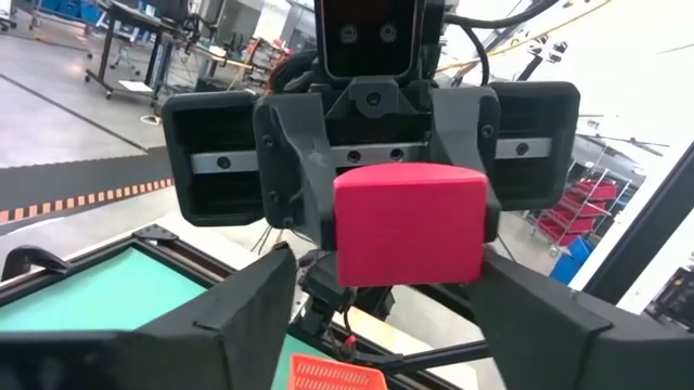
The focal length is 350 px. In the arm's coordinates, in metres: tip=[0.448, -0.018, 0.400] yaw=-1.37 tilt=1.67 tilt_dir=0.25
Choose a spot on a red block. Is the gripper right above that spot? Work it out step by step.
Red block: pixel (409, 222)
Going straight down, the gripper lands at: (382, 259)
Gap right in the image: about -0.004 m
Gap up in the image: about -0.020 m (measured in the arm's xy plane; from this camera angle, the point appears above the landing spot)
Image right, in the arm's axes = (cos(yaw), sin(yaw)) = (cos(-1.37), sin(-1.37)) = (0.199, -0.980)
Image up, in the arm's axes = (-sin(yaw), cos(yaw)) = (0.980, 0.199)
Move = gap right * image right + gap up * image up = -0.004 * (0.199, -0.980) + (-0.020) * (0.980, 0.199) = (-0.020, 0.000) m
Goal = tip + move = (0.448, -0.018) + (-0.020, 0.000) = (0.428, -0.018) m
Distance to move = sqrt((-0.020)^2 + 0.000^2) = 0.02000 m
Lined up (within 0.02 m)? 0.02000 >= 0.02, so no
